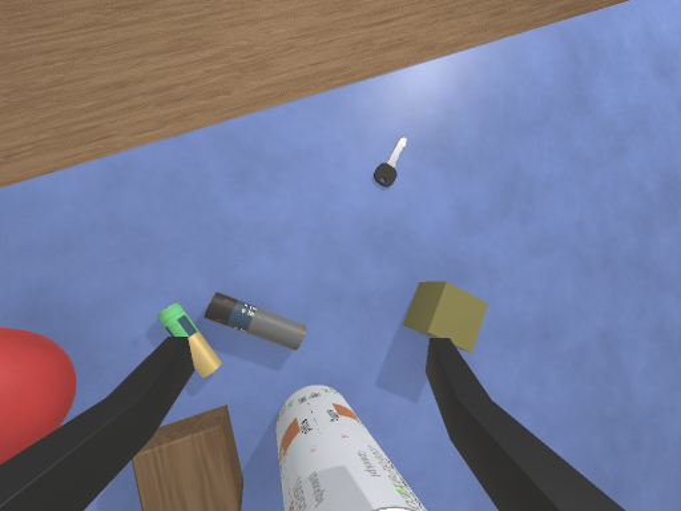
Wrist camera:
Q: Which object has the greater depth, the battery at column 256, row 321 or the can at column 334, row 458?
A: battery
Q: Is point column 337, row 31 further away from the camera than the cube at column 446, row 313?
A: Yes
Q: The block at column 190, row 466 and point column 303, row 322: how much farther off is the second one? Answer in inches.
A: 2.2
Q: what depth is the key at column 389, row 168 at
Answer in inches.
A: 9.9
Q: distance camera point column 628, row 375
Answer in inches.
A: 11.8
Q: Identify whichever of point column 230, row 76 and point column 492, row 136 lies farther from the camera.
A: point column 230, row 76
